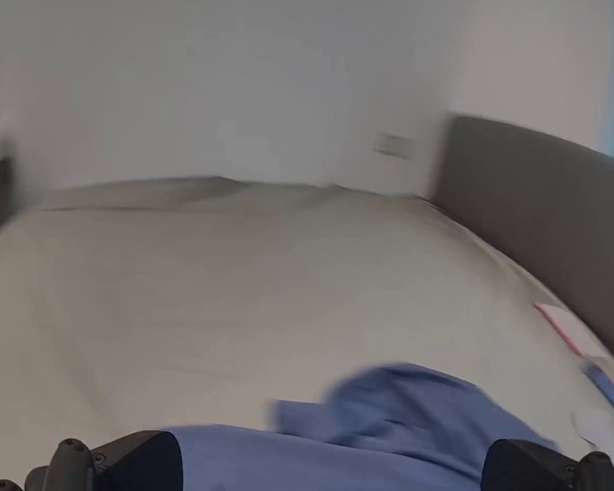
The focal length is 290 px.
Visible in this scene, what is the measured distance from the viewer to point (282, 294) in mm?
568

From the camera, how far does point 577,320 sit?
60.4 centimetres

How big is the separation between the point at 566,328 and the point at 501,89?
1.045m

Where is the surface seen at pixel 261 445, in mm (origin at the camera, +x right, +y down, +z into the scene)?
(-54, 211, 263)

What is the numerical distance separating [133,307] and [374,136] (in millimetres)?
1263

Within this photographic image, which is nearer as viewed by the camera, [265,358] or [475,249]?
[265,358]

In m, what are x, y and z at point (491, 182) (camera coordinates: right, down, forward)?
(0.744, -0.293, 1.045)

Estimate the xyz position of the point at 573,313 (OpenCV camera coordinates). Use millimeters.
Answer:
(819, 166, 634)

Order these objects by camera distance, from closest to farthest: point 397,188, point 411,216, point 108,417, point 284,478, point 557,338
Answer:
point 284,478
point 108,417
point 557,338
point 411,216
point 397,188

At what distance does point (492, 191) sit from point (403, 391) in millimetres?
1027

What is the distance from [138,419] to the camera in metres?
0.288

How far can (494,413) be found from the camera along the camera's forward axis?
31.8 cm

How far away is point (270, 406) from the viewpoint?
0.337m

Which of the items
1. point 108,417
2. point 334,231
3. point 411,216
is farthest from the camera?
point 411,216

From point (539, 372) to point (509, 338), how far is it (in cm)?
10.8

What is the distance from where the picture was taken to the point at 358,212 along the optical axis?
3.664 ft

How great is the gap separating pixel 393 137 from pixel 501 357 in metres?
1.191

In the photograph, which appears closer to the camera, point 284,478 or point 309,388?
point 284,478

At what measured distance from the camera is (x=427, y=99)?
1.304m

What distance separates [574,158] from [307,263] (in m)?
0.905

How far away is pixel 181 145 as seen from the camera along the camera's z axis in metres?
1.225

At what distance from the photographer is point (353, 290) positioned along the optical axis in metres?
0.613

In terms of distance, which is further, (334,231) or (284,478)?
(334,231)
